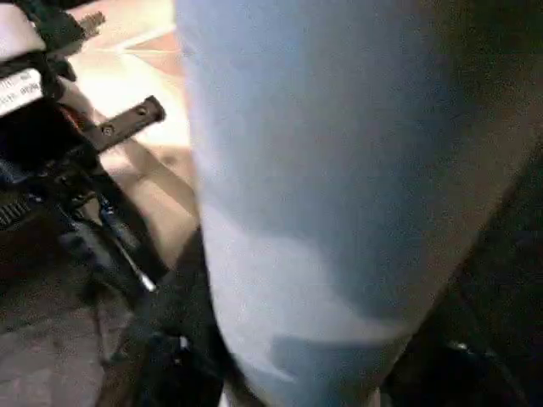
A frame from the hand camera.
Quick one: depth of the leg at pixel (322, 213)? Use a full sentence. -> In camera coordinates, the leg at pixel (322, 213) has a depth of 1.9 inches.
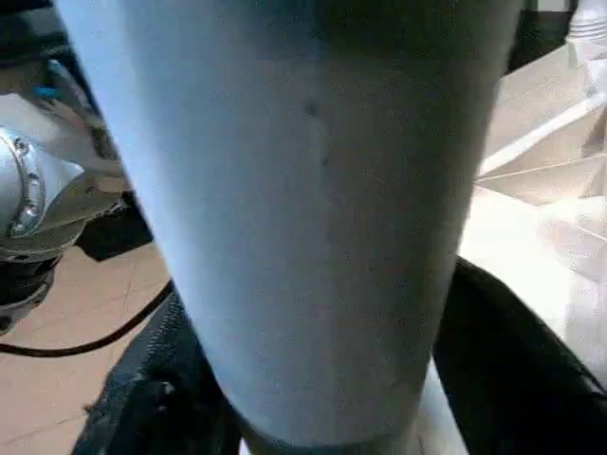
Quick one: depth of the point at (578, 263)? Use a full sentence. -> In camera coordinates, the point at (578, 263) has a depth of 12.7 inches.
